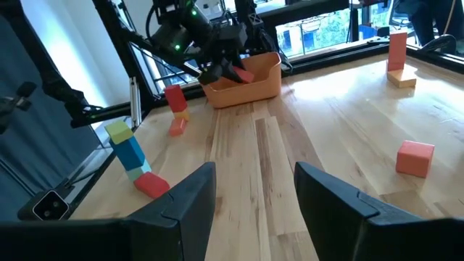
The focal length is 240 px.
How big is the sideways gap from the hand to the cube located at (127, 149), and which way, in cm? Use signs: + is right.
-18.7

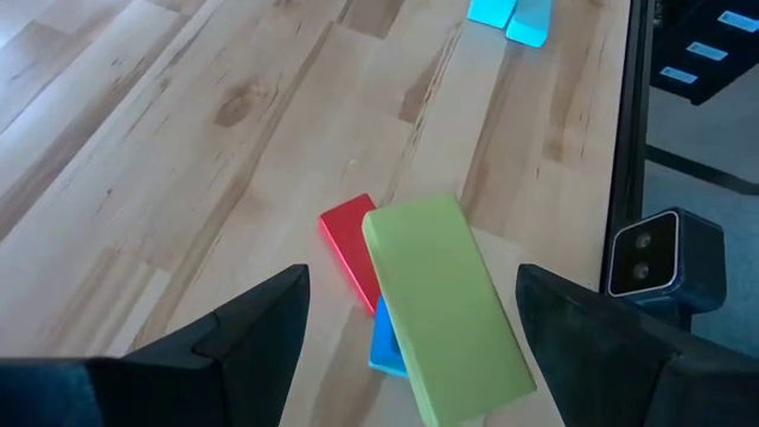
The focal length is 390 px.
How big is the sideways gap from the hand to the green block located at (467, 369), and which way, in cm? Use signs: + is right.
1.2

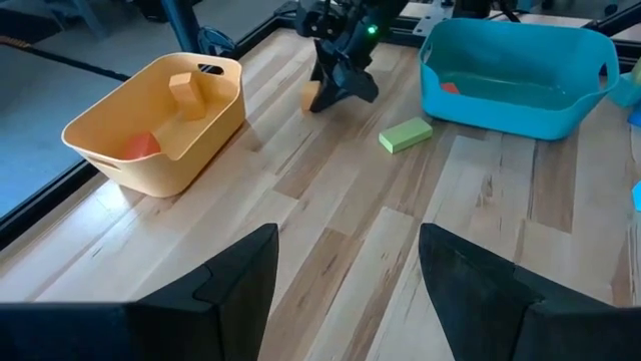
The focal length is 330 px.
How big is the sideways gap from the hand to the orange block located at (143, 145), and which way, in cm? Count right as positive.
-23.9

